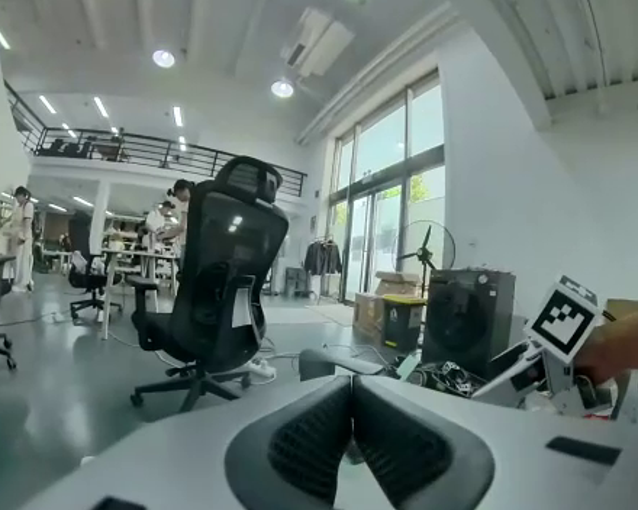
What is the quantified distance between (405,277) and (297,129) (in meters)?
6.187

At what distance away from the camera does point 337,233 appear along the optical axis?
19.215ft

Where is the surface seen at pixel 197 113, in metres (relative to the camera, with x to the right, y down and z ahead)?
(-3.442, -3.913, 5.310)

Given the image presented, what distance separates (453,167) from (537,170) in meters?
1.137

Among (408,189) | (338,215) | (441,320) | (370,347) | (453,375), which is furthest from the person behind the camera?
(338,215)

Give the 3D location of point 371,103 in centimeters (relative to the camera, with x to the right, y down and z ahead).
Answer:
(118.9, -377.1, 474.3)

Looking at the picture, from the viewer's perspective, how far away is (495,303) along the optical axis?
1283mm

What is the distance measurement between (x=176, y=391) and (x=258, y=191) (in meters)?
1.212

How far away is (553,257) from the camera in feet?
4.611

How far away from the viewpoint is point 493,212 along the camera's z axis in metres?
2.031

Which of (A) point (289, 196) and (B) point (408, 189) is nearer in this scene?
(B) point (408, 189)

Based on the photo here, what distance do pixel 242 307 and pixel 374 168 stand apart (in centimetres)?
472.1

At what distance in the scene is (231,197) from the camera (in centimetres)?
80.4

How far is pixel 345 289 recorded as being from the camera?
527.0 cm

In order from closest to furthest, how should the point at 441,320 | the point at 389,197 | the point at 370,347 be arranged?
the point at 441,320 < the point at 370,347 < the point at 389,197

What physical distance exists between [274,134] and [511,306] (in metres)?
7.260

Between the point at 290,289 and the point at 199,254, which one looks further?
the point at 290,289

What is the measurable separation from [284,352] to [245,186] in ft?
5.299

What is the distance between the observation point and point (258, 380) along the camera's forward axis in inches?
53.43

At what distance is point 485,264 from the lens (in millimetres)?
2078

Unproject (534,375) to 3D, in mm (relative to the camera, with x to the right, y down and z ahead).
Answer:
(236, 134, 152)

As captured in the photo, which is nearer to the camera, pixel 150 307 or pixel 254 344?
pixel 254 344

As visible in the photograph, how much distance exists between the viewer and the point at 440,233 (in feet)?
9.218
